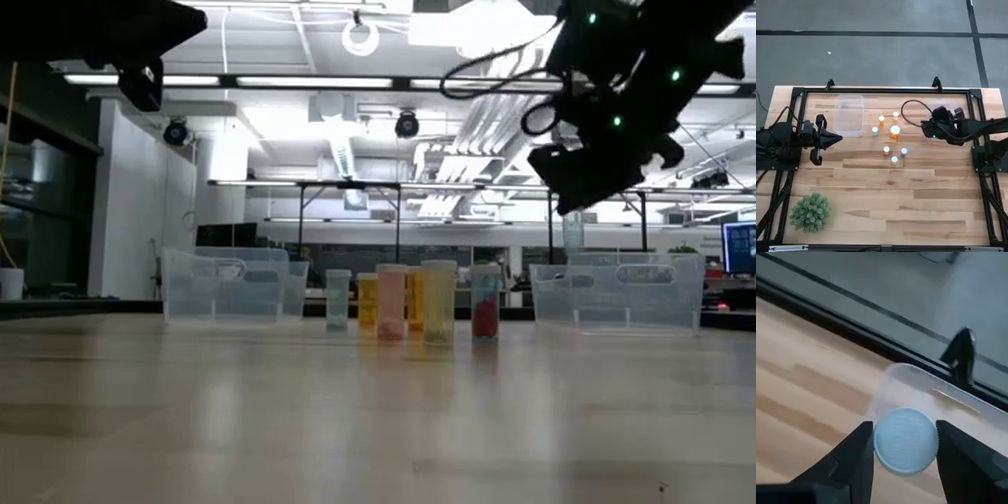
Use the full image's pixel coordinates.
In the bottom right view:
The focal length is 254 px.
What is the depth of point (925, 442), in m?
0.097
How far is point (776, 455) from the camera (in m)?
0.223
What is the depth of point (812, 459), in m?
0.231
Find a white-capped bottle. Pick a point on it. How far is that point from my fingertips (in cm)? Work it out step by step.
Where the fingertips would meet: pixel (909, 430), depth ≈ 10.9 cm
White-capped bottle: pixel (903, 439), depth ≈ 9.8 cm
Forward = object depth − fingertip depth = 9.8 − 10.9 = -1.1 cm
Right of the fingertips ≈ -0.3 cm
Down from the fingertips ≈ 0.1 cm
Straight-line distance = √(forward² + right² + down²) = √((-1.1)² + (-0.3)² + 0.1²) = 1.1 cm
